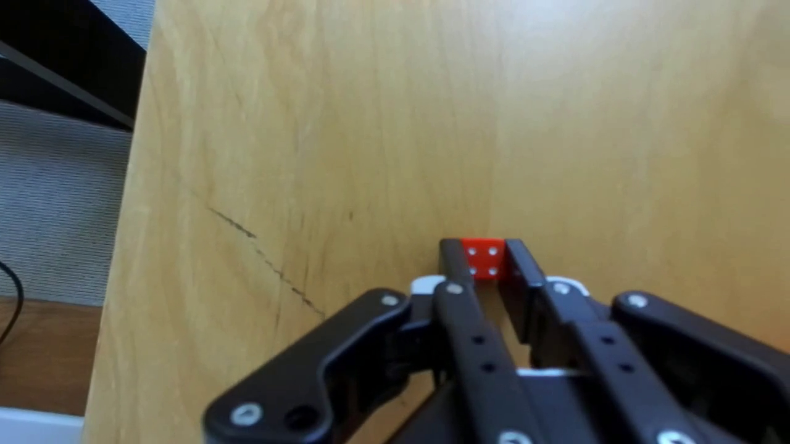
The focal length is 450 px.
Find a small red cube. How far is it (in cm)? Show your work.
Location: (484, 260)
Edges: (482, 238), (482, 279)
Span in pixels = 279 − 238 = 41 px
True span ≈ 1.5 cm
Distance = focal length × true span ÷ span in pixels = 450 × 1.5 ÷ 41 = 16.5 cm
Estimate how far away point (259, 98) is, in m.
0.183
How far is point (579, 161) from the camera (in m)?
0.182
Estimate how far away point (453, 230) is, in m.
0.178
